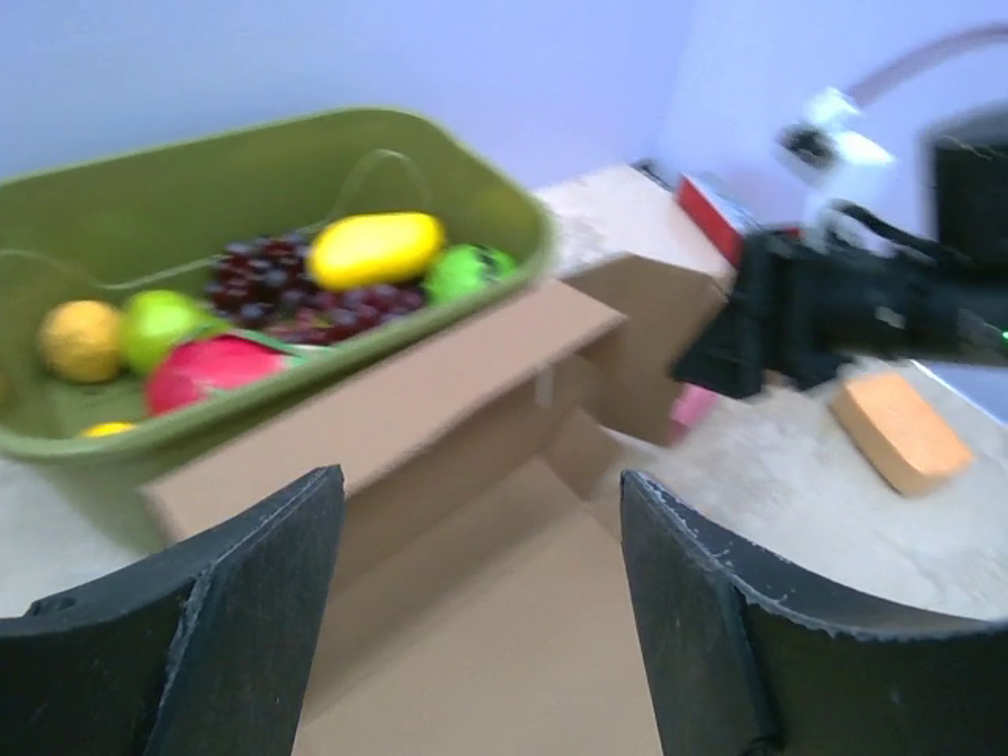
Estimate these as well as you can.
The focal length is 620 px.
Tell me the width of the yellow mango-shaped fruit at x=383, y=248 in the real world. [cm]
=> The estimated width of the yellow mango-shaped fruit at x=383, y=248 is 6 cm.
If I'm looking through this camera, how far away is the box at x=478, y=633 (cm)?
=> The box at x=478, y=633 is at a depth of 41 cm.
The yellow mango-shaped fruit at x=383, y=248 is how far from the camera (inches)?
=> In this image, the depth of the yellow mango-shaped fruit at x=383, y=248 is roughly 20 in.
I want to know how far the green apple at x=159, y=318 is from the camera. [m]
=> The z-distance from the camera to the green apple at x=159, y=318 is 0.45 m.
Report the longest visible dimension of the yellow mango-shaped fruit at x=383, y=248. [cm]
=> The maximum extent of the yellow mango-shaped fruit at x=383, y=248 is roughly 12 cm.
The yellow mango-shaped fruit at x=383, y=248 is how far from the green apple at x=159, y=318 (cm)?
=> The vector from the green apple at x=159, y=318 to the yellow mango-shaped fruit at x=383, y=248 has a length of 18 cm.
